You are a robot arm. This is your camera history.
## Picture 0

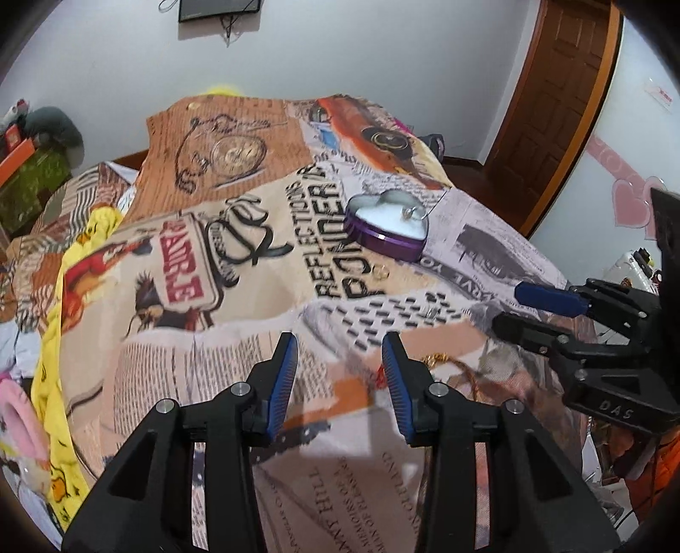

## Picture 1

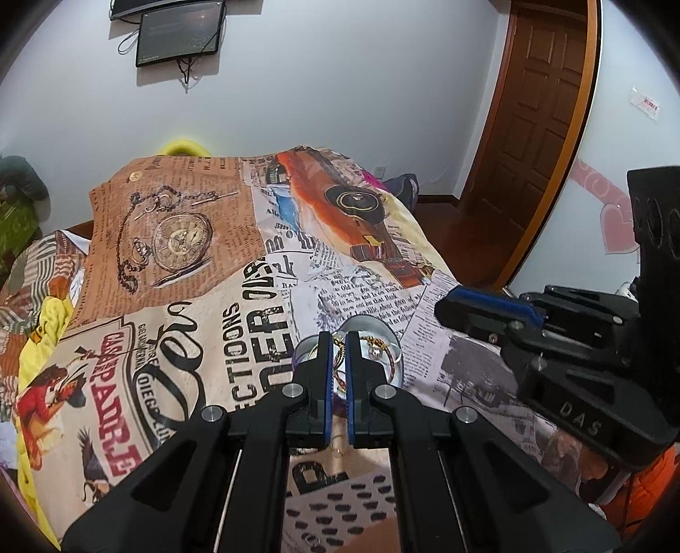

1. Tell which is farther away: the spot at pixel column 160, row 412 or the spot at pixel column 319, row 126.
The spot at pixel column 319, row 126.
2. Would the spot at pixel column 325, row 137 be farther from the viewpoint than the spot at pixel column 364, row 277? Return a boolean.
True
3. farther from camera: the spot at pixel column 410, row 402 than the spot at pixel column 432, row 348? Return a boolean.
False
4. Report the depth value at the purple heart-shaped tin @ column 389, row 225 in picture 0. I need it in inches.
Around 11.2 inches.
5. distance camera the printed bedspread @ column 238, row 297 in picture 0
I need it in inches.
Around 9.3 inches.
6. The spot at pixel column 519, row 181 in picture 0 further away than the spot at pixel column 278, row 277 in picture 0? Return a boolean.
True
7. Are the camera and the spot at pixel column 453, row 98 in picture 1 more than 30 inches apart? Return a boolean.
True
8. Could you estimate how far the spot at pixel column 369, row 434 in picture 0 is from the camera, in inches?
Around 5.6 inches.
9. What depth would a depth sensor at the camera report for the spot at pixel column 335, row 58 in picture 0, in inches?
Around 42.0 inches.
